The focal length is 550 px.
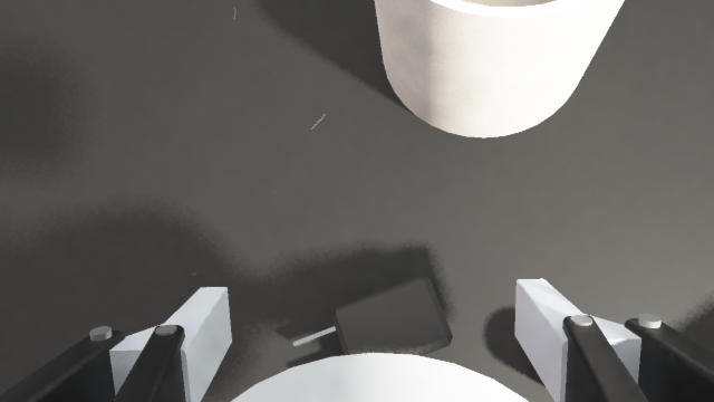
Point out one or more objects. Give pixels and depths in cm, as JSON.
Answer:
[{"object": "plug", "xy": [391, 322], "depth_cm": 18.6}]

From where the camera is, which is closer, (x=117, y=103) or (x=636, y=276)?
(x=636, y=276)

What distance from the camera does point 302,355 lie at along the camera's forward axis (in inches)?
8.16

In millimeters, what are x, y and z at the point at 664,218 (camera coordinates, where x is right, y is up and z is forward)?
(115, -6, 205)

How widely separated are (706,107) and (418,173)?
0.114 meters

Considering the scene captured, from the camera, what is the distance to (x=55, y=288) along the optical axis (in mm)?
226

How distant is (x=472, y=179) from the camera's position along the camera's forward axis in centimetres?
21.8

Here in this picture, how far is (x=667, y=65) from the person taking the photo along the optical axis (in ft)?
0.725

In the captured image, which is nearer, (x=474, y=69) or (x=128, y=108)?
(x=474, y=69)

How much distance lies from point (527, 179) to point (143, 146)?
0.532 ft

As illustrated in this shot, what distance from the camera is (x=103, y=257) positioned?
0.747ft

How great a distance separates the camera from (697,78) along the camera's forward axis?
21.8cm

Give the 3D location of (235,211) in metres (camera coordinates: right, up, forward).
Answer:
(-0.050, -0.004, 0.226)

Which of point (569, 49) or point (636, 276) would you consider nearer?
point (569, 49)

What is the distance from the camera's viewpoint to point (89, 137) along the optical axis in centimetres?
24.4

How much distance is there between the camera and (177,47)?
0.824ft

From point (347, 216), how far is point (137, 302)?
91 millimetres

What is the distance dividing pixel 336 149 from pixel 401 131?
28 mm
